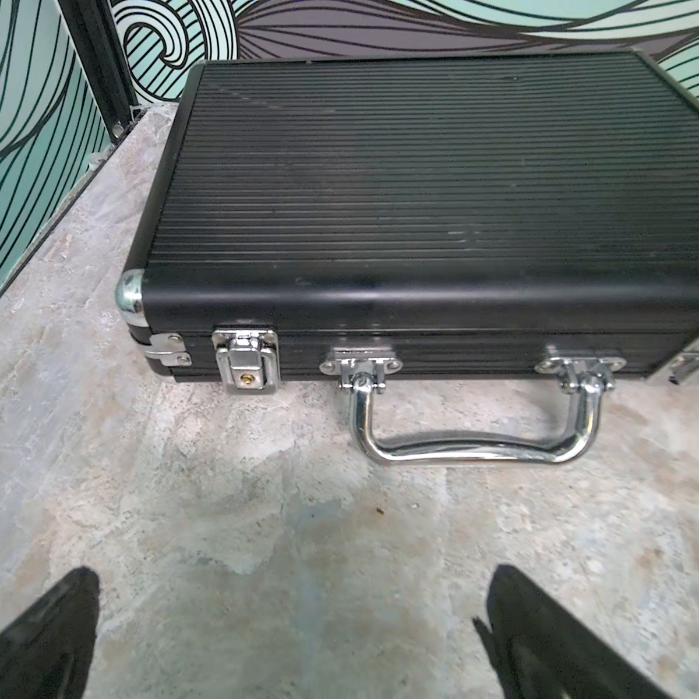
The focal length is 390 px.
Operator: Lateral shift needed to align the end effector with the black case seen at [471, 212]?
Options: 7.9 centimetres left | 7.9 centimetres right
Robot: 7.9 centimetres right
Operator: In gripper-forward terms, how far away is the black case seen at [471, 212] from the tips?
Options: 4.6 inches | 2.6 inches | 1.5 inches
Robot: 4.6 inches
